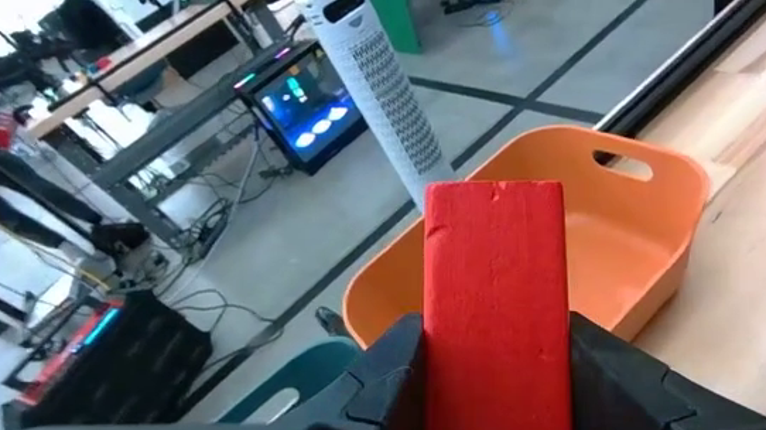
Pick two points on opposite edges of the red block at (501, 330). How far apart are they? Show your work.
Real size ≈ 2.9 cm
Opposite edges: (424, 330), (568, 330)
Size in pixels = 568 - 424 = 144 px
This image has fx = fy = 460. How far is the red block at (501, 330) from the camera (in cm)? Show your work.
Distance from the camera = focal length · real size / size in pixels = 460 · 2.9 / 144 = 9.3 cm
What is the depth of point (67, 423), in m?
1.417
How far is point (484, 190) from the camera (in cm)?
9.7
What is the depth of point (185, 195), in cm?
295.3
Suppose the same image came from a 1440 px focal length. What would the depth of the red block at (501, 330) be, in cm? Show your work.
Distance from the camera = focal length · real size / size in pixels = 1440 · 2.9 / 144 = 29.0 cm
